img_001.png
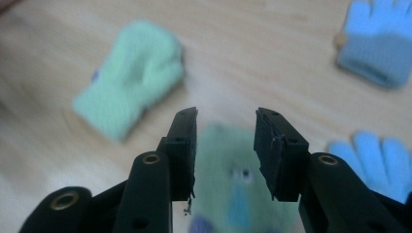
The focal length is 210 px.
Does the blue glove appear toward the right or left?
Right.
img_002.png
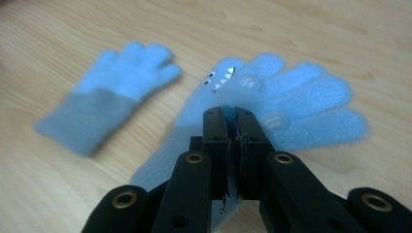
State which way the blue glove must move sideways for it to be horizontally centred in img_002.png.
Right.
